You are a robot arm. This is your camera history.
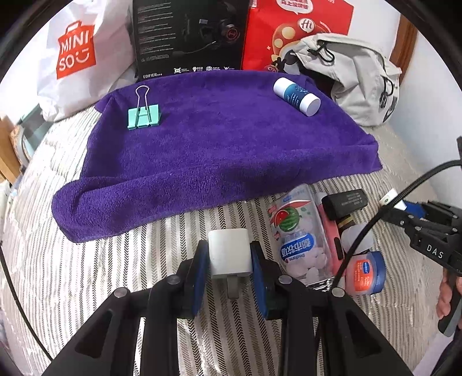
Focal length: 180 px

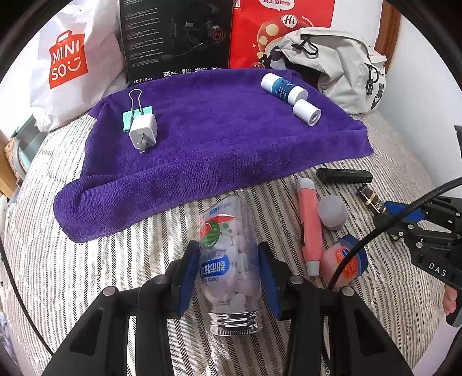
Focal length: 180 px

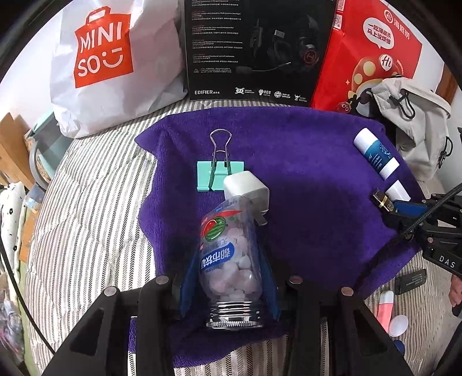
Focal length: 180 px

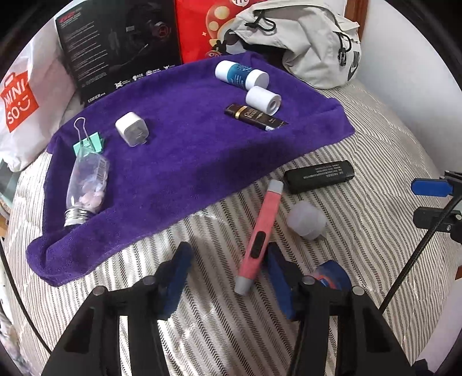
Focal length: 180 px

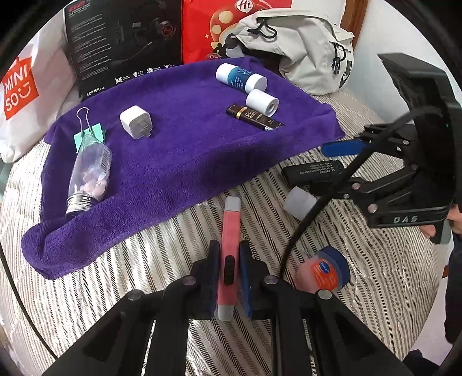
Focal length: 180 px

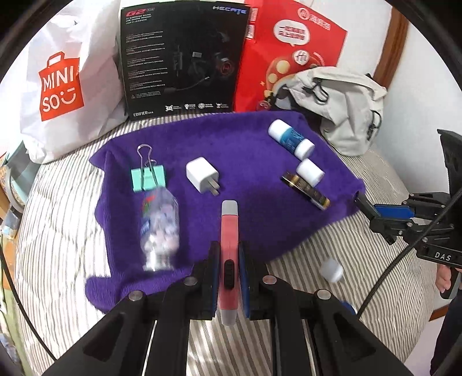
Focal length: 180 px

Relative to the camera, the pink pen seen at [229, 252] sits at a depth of 11.2 centimetres.
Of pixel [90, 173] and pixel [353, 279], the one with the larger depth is pixel [90, 173].
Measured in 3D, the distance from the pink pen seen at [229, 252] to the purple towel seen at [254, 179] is 13.9 centimetres.
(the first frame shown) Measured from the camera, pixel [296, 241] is 10.9 centimetres away.
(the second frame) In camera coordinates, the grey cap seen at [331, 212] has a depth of 12.7 centimetres.
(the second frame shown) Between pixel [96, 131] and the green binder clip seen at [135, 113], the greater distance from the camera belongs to the green binder clip seen at [135, 113].
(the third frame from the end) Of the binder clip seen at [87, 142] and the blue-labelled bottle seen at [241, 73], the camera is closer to the binder clip.
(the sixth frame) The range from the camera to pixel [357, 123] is 24.6 centimetres.
